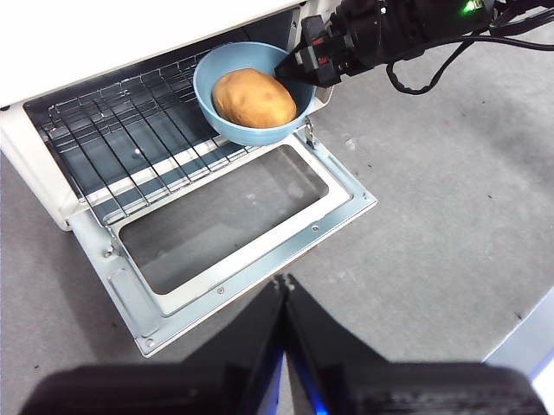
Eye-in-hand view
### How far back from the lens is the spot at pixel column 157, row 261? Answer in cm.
About 43.4 centimetres from the camera.

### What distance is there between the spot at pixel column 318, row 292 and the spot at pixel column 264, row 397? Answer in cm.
roughly 35.6 centimetres

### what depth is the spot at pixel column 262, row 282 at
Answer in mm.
Approximately 433 millimetres.

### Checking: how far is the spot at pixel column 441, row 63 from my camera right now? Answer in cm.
I'd say 67.3 centimetres.

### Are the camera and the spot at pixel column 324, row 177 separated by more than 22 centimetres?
yes

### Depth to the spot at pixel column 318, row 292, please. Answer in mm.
437 millimetres.

